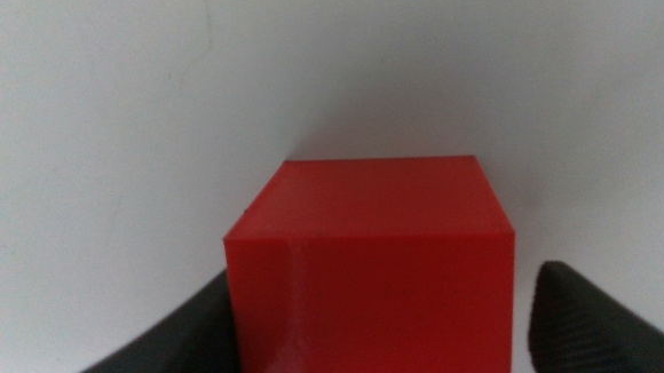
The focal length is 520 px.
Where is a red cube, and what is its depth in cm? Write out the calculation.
Position in the image: (370, 240)
Edges: (227, 264), (513, 264)
Span in the image = 513 - 227 = 286 px
Real span ≈ 5.2 cm
Distance from the camera = focal length · real span / span in the image = 520 · 5.2 / 286 = 9.5 cm
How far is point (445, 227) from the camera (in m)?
0.095
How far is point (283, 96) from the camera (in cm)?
13.5
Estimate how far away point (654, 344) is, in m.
0.081
